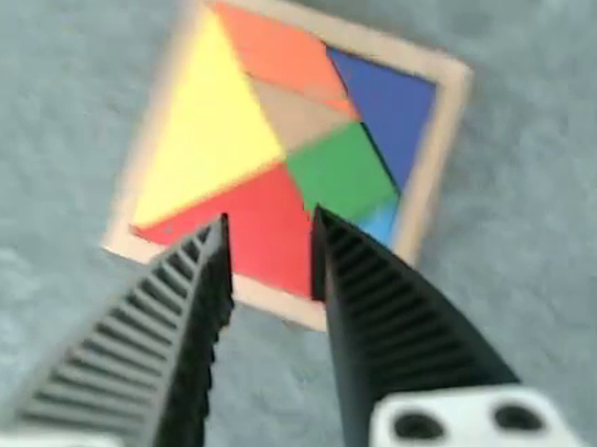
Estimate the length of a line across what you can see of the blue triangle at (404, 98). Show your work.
True size ≈ 3.2 cm
Opposite edges: (363, 120), (432, 84)
Size in pixels = √((432 - 363)² + (120 - 84)²) = 78 px
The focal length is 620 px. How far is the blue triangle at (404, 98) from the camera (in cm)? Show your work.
Distance = focal length × true size / size in pixels = 620 × 3.2 / 78 = 25.4 cm
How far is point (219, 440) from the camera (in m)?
0.26
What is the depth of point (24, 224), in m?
0.27
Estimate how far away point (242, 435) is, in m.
0.26
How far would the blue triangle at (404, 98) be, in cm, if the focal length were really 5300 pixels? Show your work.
Distance = focal length × true size / size in pixels = 5300 × 3.2 / 78 = 217.4 cm
